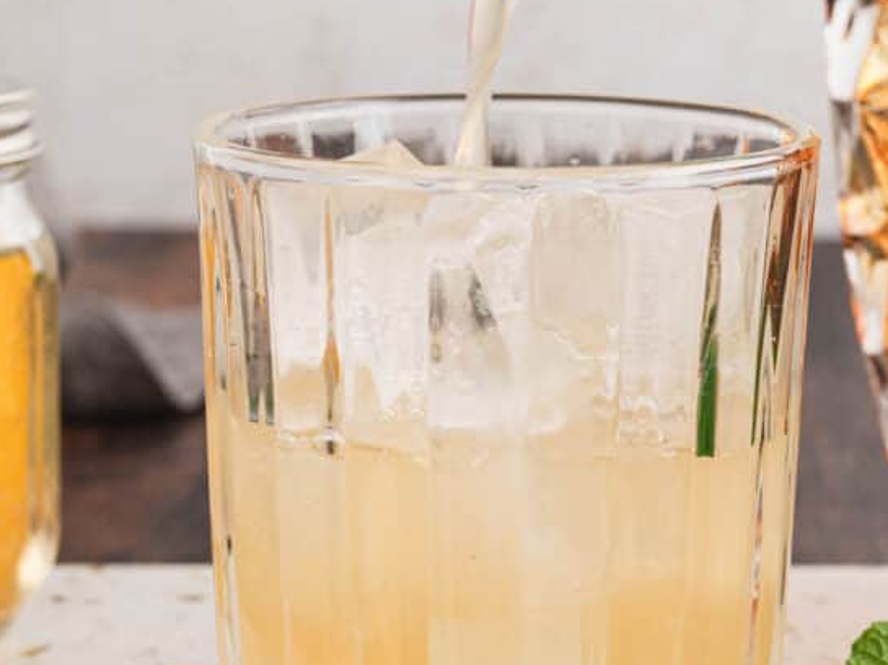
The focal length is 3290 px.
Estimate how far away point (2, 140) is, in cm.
53.2
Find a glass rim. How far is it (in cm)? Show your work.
Position in the image: (501, 175)
Endpoints: (196, 142), (817, 147)
Size in the image = sqrt((817 - 196)**2 + (147 - 142)**2) = 621 px
Real size ~ 8.3 cm
Distance = focal length * real size / size in the image = 3290 * 8.3 / 621 = 44.0 cm
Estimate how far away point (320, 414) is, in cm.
44.8
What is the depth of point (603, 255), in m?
0.435
